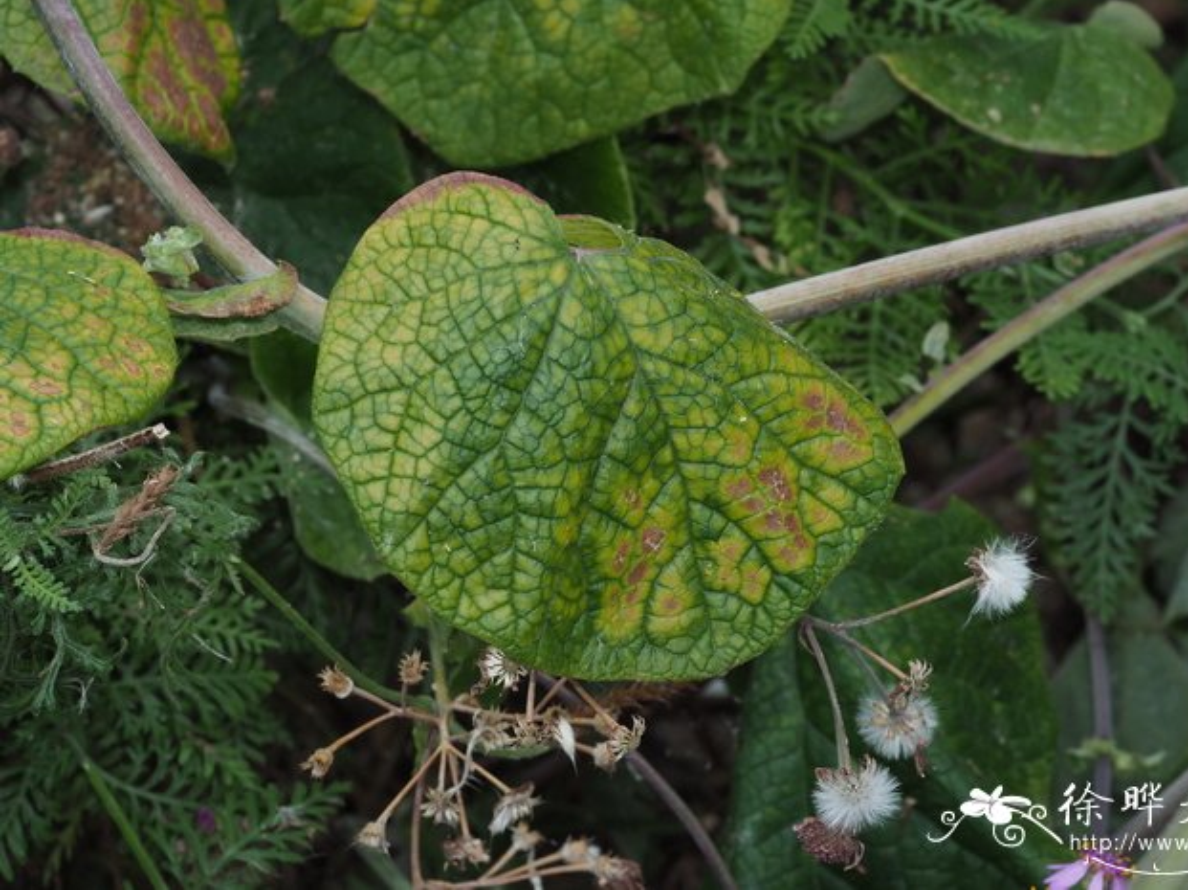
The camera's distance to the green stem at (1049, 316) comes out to 37 centimeters.
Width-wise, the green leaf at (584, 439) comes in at 7 centimeters.
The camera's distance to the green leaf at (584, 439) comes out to 29 centimeters.
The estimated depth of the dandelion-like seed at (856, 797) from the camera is 31 centimeters.
